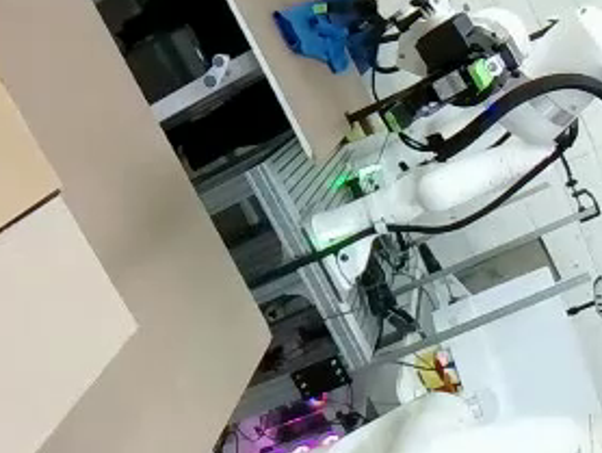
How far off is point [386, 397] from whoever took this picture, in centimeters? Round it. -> about 205 centimeters
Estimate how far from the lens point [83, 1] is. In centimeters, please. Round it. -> about 103 centimeters
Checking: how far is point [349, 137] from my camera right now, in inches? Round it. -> about 86 inches
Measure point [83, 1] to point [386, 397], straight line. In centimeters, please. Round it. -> about 138 centimeters
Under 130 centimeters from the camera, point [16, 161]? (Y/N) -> Y
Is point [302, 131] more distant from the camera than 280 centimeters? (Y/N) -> N
